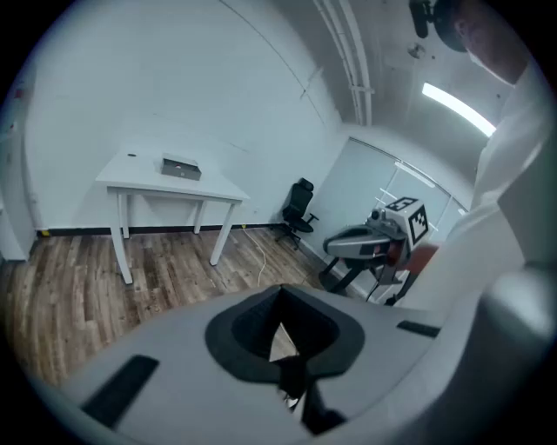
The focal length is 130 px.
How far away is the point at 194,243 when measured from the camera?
122.7 cm

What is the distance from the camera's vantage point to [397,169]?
5.742 feet

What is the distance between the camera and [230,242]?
5.161 feet

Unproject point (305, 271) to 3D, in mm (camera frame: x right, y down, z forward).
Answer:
(373, 744, 1866)

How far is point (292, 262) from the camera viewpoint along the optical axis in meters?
1.894

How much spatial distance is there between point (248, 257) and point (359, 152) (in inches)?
103.25

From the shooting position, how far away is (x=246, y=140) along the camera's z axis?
3.891 feet

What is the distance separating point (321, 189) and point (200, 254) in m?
2.319

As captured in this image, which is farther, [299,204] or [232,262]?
[299,204]

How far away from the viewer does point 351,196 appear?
2207 mm

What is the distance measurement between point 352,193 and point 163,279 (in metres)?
2.799

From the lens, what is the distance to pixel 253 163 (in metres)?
1.432

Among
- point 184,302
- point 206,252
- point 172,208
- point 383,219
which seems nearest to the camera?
point 383,219

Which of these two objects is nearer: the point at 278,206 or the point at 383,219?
the point at 383,219

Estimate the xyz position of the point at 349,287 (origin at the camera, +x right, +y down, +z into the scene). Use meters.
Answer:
(1.235, 1.184, 2.068)

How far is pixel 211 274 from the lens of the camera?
3.447 ft

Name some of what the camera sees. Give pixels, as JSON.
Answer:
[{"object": "box", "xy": [180, 168]}, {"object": "table", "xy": [130, 181]}]

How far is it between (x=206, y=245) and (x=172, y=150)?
97.3 centimetres
